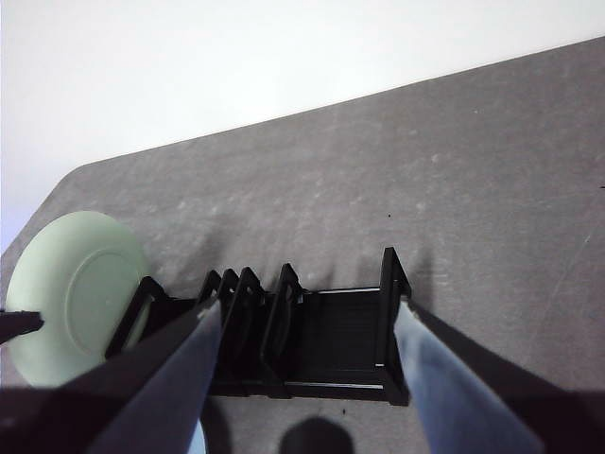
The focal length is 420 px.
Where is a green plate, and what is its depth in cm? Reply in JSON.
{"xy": [78, 273], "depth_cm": 41.7}
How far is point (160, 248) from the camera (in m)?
0.678
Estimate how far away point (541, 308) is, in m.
0.389
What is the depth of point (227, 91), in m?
0.796
